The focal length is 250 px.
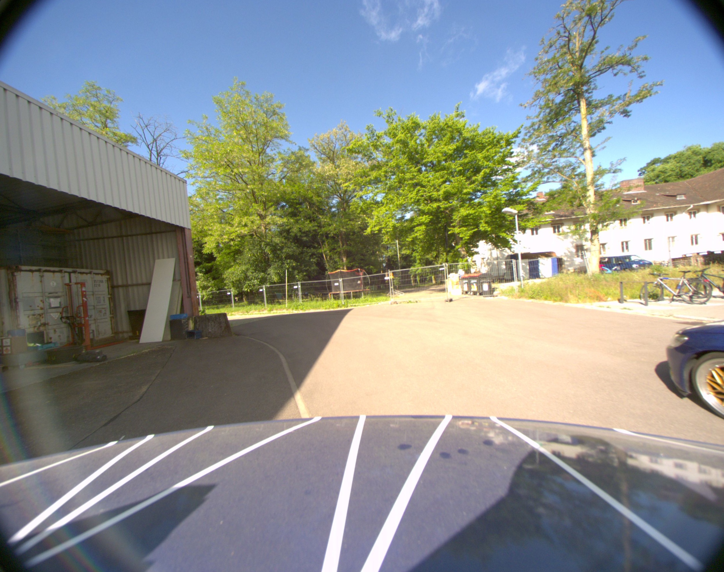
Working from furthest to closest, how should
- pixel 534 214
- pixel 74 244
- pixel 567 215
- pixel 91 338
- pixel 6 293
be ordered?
pixel 567 215 → pixel 534 214 → pixel 74 244 → pixel 91 338 → pixel 6 293

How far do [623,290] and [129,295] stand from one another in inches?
723

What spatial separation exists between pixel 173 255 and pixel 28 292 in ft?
11.4

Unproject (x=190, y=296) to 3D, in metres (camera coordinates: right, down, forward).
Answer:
(-6.15, 0.27, 9.05)

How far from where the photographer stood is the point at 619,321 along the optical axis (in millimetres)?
6332

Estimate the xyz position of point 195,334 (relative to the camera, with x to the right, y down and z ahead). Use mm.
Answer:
(-5699, 1540, 8629)

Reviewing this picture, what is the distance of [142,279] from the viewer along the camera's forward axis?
9308 millimetres

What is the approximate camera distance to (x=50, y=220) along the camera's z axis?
9.42 m

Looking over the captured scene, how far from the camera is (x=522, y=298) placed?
12.2 m

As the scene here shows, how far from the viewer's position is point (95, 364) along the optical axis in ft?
19.4

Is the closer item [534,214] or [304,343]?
[304,343]

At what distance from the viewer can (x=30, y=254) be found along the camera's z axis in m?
8.08

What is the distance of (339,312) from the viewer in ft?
49.2

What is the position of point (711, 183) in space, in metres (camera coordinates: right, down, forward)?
(45.09, -13.58, 32.93)

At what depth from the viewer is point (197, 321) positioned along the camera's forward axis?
8.71 metres

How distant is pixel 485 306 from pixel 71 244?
1607 centimetres

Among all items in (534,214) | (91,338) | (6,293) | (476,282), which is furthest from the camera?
(534,214)

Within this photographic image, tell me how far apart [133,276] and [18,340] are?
11.1 feet

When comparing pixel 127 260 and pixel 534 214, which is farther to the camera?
pixel 534 214

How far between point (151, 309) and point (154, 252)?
6.86ft

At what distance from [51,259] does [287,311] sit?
36.9ft

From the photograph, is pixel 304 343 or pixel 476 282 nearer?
pixel 304 343

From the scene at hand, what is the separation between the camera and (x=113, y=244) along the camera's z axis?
932 centimetres
